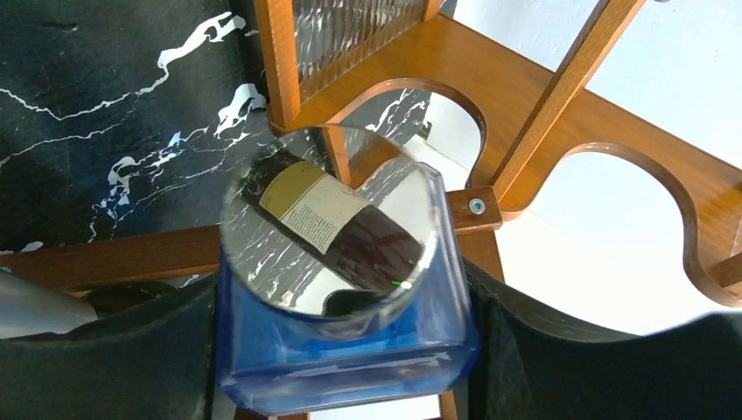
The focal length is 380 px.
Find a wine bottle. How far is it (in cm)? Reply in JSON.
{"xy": [353, 238], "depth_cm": 9.4}
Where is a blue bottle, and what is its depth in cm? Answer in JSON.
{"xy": [304, 362], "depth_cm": 8.5}
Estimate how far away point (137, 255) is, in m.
0.164
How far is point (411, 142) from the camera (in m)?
0.624
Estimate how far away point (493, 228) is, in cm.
17.6
